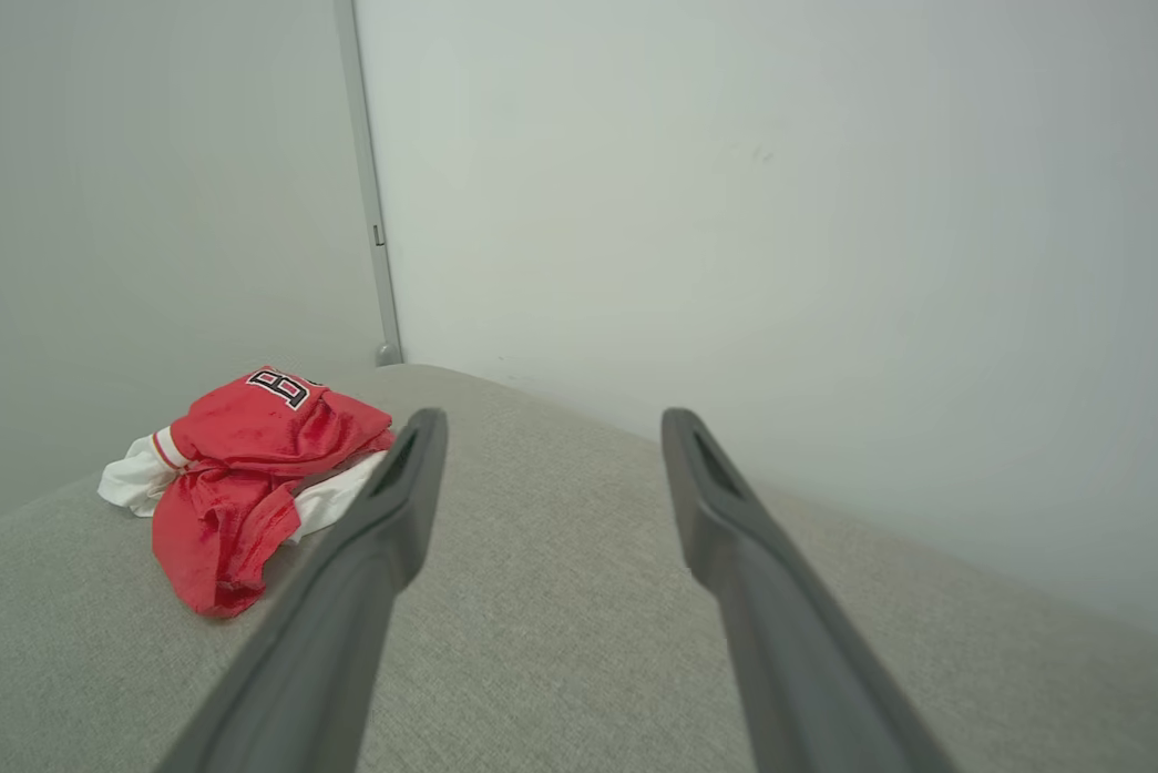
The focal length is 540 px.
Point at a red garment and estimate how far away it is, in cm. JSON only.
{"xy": [270, 430], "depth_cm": 40.1}
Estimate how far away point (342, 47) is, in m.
0.81
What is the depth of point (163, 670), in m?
0.29
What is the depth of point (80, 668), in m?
0.30
